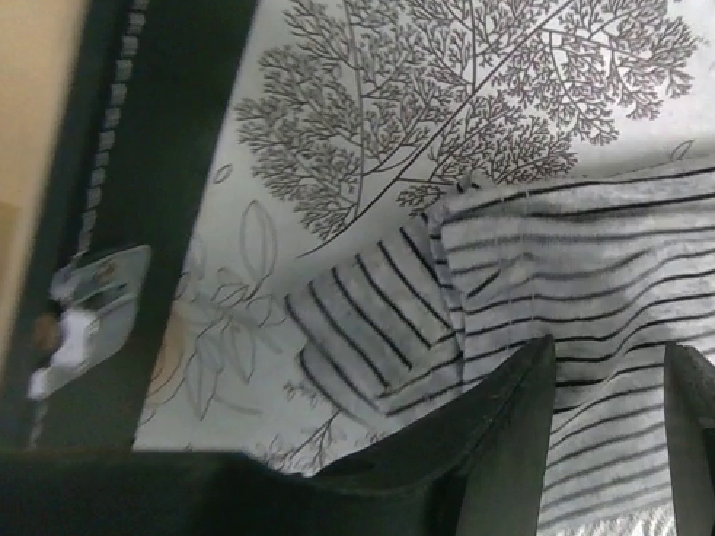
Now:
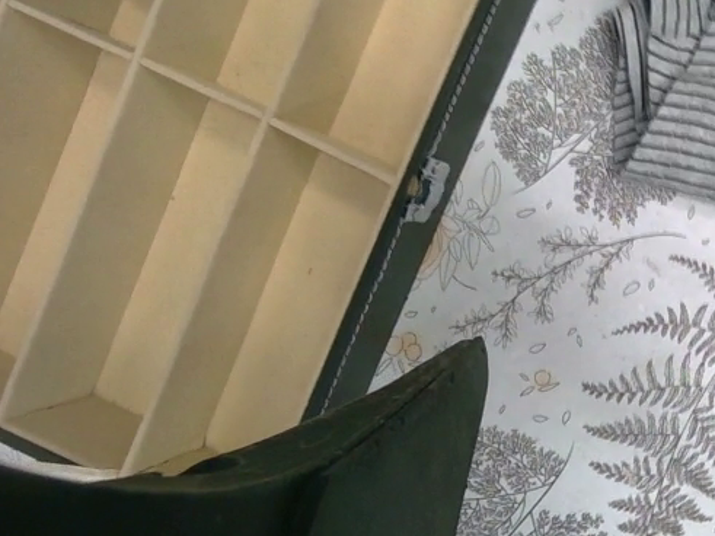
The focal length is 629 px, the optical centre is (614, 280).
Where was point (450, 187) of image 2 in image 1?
[174, 258]
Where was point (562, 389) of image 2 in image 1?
out of view
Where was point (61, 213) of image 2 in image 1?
out of view
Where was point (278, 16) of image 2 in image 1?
out of view
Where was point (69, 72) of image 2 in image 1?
out of view
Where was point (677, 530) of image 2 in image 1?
out of view
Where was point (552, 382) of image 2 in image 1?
hidden
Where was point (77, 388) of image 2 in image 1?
out of view
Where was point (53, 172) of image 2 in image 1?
out of view
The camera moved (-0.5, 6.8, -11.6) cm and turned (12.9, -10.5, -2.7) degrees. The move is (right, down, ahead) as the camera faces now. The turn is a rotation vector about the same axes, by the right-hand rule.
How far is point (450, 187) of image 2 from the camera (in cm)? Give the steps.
Same point in image 1: (174, 258)
Lens distortion: small
With the camera's turn undone = (174, 258) rotated by (-12.9, 10.5, 2.7) degrees = (322, 380)
Shift in y = 380 - 187 = 193 px
Pixels from centre = 380 - 280 = 100 px
Depth = (focal length * move down - pixels from centre * move ahead) / shift = (629 * 6.8 - 100 * (-11.6)) / 193 = (4277.2 - (-1160)) / 193 = 5437.2 / 193 = 28.2 cm
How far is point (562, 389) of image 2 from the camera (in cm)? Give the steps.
Same point in image 1: out of view, so can't triangulate
Estimated depth: about 29.2 cm
